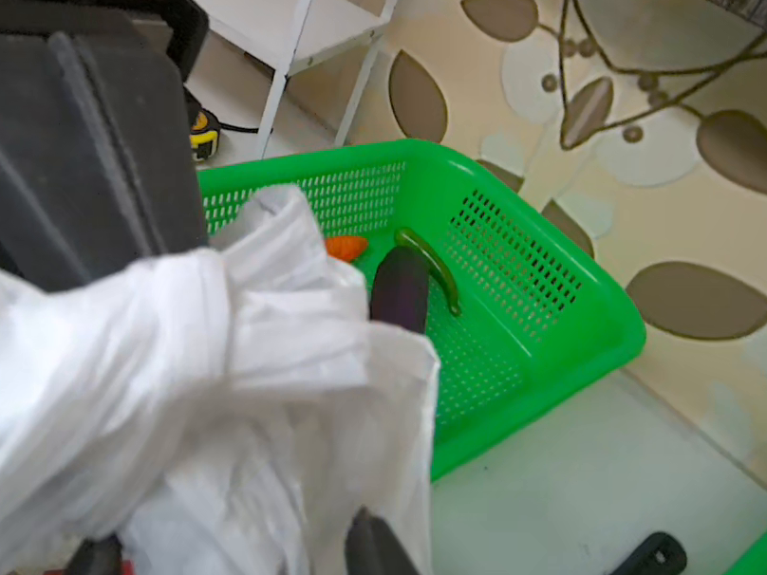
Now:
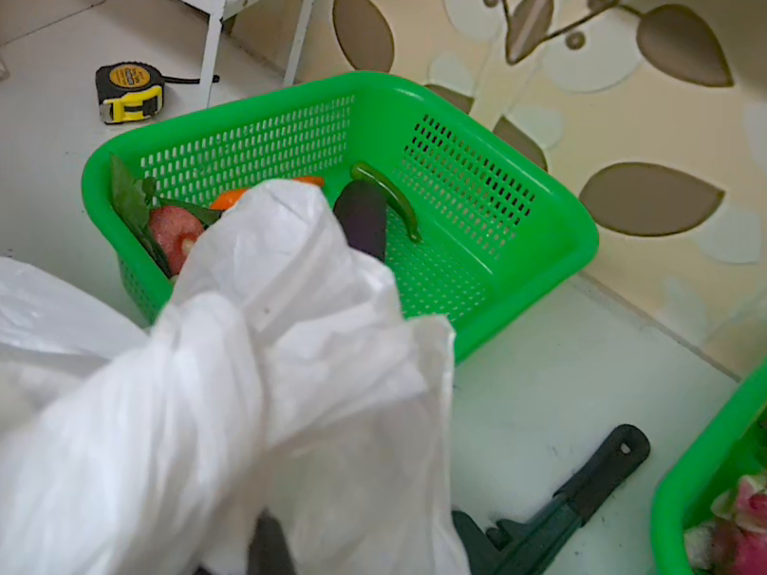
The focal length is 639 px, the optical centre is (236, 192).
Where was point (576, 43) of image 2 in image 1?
[633, 136]
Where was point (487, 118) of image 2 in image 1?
[537, 199]
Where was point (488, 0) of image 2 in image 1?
[547, 85]
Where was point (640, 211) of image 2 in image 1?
[689, 312]
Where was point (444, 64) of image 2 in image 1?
[497, 141]
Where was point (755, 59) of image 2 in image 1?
out of view
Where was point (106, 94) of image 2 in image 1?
hidden
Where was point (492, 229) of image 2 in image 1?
[534, 312]
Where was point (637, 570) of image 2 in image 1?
out of view
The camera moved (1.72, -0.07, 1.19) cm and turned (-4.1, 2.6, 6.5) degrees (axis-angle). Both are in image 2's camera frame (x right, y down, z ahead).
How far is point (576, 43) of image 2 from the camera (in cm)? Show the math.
Same point in image 1: (633, 136)
Lens distortion: small, but non-square pixels can throw off triangulation
Depth by eye ≈ 59.3 cm
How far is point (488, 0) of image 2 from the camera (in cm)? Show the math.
Same point in image 1: (547, 85)
Lens distortion: small, but non-square pixels can throw off triangulation
Depth by eye ≈ 63.3 cm
